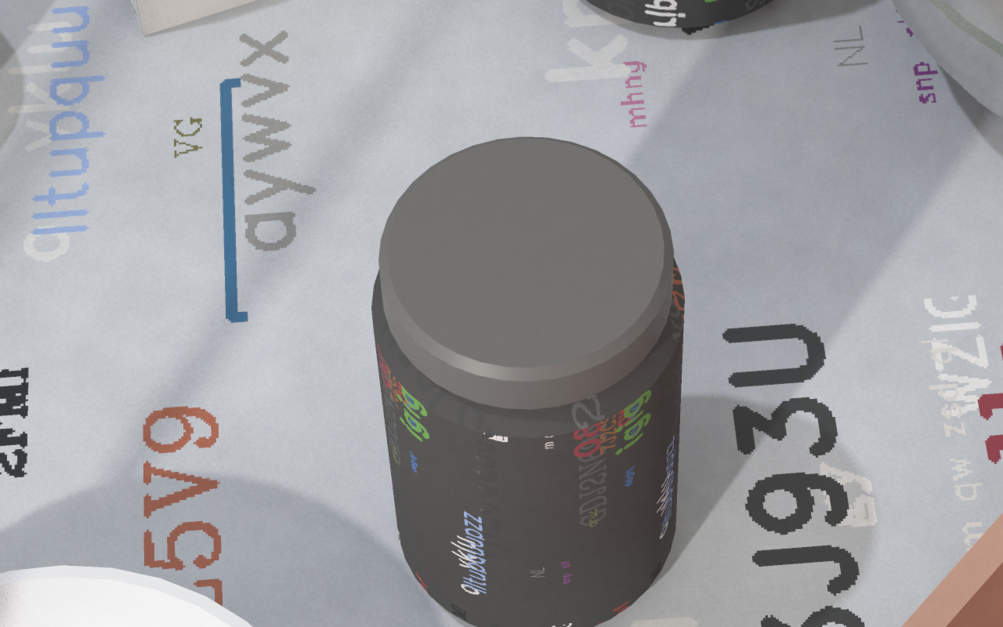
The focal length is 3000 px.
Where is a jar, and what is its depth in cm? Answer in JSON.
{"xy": [531, 382], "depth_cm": 60.8}
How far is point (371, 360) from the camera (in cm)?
74.8
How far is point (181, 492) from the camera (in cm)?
72.9
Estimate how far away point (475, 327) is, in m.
0.612
